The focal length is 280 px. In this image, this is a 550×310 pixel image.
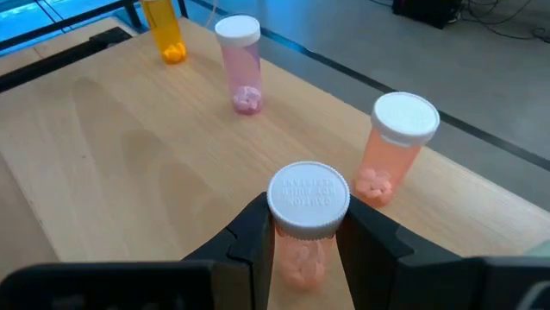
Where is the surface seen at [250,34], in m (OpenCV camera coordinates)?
(-0.014, -0.068, 0.159)

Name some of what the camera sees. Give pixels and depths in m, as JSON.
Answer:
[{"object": "pink bottle", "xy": [240, 63], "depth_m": 0.176}, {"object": "red bottle", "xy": [396, 150], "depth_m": 0.118}, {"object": "orange bottle", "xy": [167, 30], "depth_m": 0.229}]

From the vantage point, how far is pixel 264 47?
6.820 feet

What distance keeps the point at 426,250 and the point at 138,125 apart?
7.77 inches

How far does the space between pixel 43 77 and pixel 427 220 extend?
1.037 feet

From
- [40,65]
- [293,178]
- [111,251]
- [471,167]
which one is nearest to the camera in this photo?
[293,178]

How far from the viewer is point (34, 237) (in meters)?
0.31

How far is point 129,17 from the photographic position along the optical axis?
2.29 metres

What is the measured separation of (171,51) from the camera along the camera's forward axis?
24.1 cm

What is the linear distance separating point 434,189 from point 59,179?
0.745 ft

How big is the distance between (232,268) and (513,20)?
3.08 m

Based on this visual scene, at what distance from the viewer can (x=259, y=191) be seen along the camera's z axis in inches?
6.48

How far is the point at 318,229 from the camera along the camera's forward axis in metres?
0.08

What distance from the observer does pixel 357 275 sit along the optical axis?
0.08 m

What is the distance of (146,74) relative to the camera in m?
0.24

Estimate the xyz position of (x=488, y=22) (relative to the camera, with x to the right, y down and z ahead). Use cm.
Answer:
(170.8, -106.3, 217.6)

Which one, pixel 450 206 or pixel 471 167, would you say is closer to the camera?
pixel 450 206

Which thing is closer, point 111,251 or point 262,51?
point 111,251
